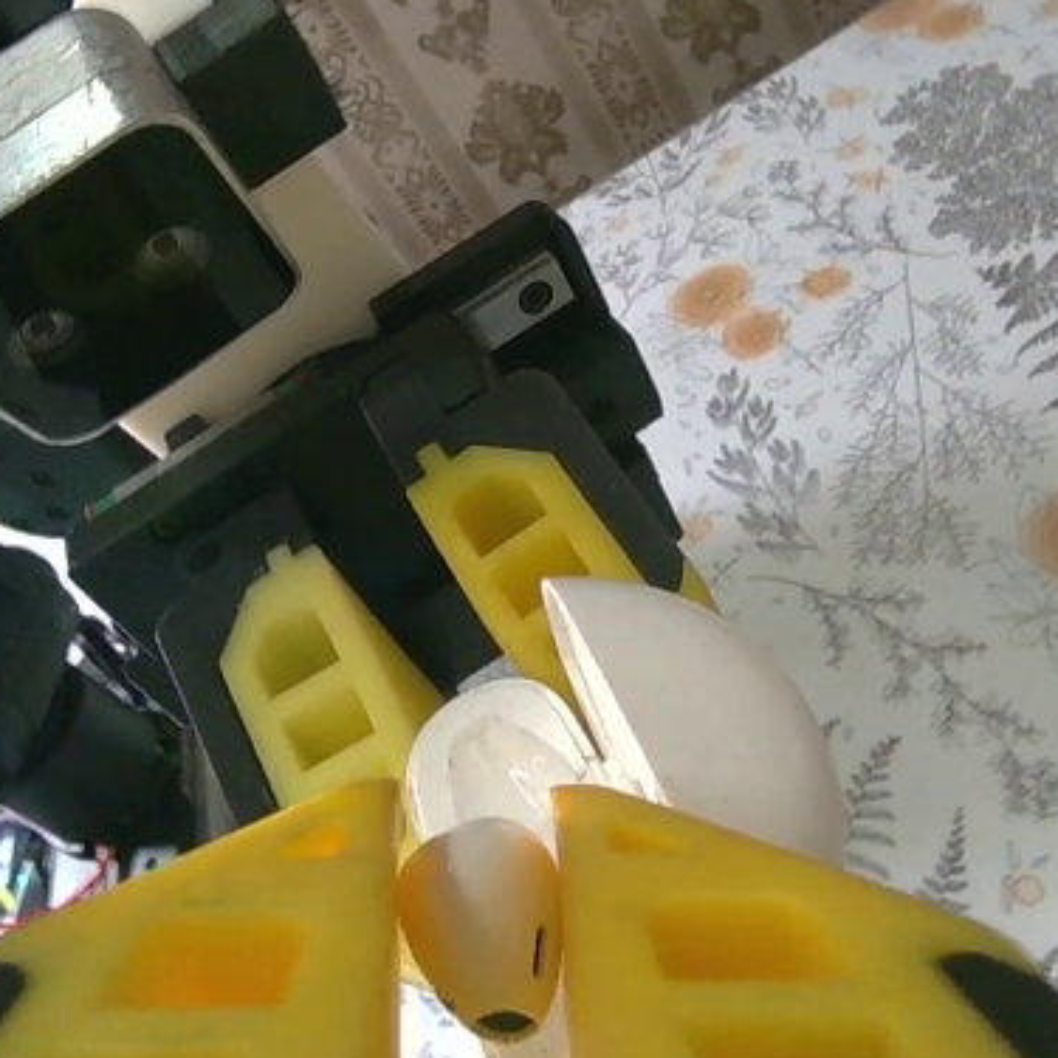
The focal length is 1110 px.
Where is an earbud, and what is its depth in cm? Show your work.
Position in the image: (478, 887)
Edge pixels: (478, 819), (478, 1034)
Span in the image = 1034 - 819 = 215 px
Physical span ≈ 1.6 cm
Depth = focal length * physical span / span in the image = 1110 * 1.6 / 215 = 8.3 cm
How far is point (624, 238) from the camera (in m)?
0.592
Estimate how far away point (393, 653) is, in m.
0.150
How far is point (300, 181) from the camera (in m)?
0.160
